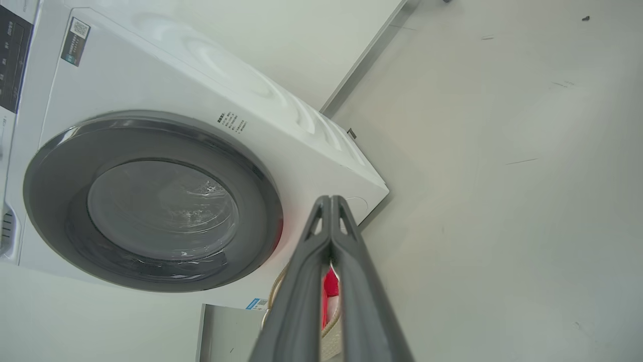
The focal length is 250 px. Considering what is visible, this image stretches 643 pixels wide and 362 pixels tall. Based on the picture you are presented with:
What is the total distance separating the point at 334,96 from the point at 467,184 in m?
0.73

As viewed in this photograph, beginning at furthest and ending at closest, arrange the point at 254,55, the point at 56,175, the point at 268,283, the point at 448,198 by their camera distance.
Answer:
the point at 254,55 > the point at 268,283 > the point at 448,198 > the point at 56,175

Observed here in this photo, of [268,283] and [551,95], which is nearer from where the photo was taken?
[551,95]

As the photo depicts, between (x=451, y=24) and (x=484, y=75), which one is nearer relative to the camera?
(x=484, y=75)

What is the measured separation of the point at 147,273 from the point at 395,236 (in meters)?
0.63

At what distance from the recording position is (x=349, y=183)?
1.873 feet

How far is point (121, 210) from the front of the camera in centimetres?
52.6

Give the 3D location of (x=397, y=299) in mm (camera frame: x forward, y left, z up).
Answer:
(538, -166, -216)

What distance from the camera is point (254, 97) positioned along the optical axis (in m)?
0.52

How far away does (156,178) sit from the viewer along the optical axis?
495 millimetres

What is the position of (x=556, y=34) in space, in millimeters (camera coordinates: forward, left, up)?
(496, -506, 359)

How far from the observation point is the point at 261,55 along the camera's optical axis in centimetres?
93.3

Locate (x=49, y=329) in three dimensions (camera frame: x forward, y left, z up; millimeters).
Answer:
(923, 1101, -516)

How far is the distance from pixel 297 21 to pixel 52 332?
1.54 meters

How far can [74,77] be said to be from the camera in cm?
36.6

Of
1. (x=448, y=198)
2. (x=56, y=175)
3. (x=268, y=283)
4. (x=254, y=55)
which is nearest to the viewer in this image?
(x=56, y=175)

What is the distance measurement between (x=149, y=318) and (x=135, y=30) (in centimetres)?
130.9

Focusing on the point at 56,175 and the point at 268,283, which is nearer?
the point at 56,175

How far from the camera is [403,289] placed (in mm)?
538

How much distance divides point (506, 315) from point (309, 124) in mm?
545

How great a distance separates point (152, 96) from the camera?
1.348ft

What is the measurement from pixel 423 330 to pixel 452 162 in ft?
1.23

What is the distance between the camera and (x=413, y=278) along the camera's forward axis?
529mm
